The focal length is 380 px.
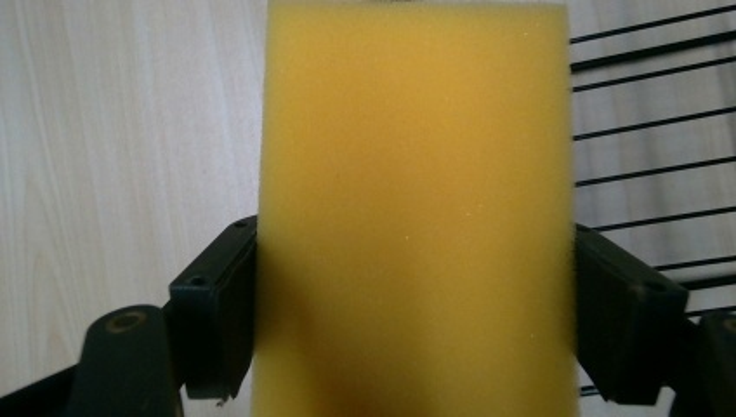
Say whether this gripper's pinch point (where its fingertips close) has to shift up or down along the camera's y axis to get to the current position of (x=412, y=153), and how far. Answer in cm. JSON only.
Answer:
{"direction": "up", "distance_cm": 1.7}

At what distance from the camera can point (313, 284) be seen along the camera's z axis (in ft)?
0.250

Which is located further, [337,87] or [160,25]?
[160,25]

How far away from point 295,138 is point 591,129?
0.491ft

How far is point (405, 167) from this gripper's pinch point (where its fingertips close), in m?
0.039

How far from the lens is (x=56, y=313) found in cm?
20.3

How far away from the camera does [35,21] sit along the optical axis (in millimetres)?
207

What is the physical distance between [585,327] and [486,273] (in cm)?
2.5

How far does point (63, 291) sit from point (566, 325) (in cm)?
24.2

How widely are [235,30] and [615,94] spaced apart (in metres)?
0.185

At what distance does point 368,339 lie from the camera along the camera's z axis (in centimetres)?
7.6

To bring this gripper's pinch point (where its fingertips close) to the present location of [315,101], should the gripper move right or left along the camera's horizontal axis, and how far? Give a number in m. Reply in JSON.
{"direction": "left", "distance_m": 0.019}

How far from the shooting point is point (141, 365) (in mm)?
53

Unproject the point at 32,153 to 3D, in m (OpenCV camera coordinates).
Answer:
(-0.184, -0.030, 0.206)

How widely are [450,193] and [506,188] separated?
11 mm

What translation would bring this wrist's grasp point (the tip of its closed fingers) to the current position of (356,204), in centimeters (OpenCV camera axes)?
(-1.1, -0.7, -3.6)

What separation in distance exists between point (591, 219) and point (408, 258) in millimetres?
130

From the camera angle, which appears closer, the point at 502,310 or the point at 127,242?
the point at 502,310

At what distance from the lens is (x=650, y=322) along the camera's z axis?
0.210ft

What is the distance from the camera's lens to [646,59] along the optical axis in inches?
6.55

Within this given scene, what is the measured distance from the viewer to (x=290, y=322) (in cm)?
7.7

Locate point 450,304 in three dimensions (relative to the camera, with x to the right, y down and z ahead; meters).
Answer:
(0.017, 0.019, 0.076)

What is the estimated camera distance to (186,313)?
0.065 metres

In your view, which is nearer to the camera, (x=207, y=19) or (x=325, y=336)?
(x=325, y=336)

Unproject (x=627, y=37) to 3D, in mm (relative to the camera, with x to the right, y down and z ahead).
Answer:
(116, -76, 167)
